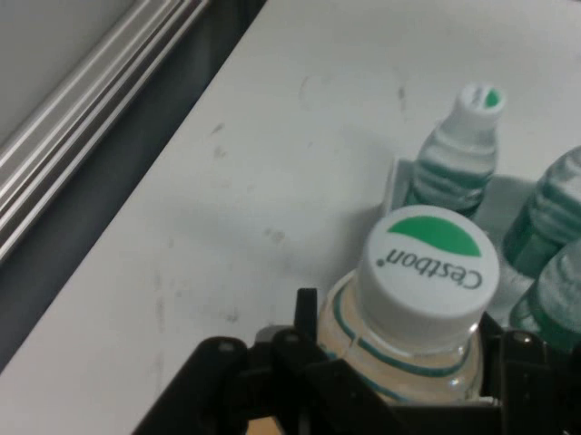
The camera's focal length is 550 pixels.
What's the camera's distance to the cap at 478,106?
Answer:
37.9 cm
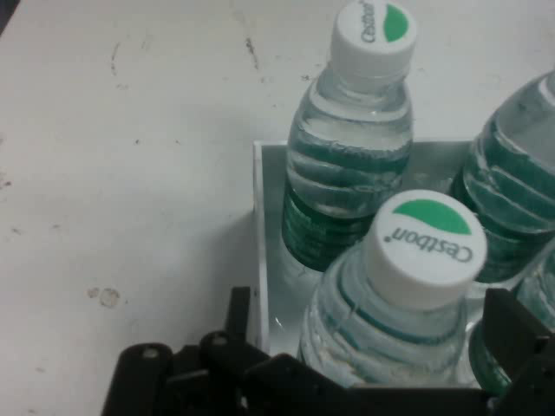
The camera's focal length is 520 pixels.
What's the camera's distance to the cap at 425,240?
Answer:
15.6 cm
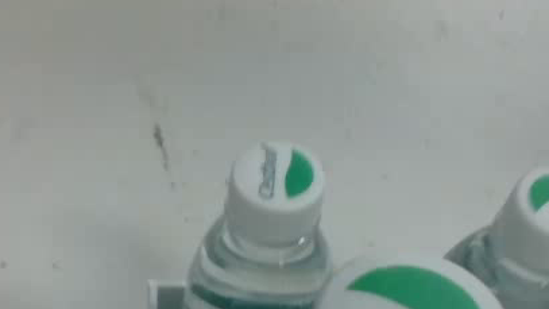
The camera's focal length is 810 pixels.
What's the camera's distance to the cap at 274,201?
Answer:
26.9 cm
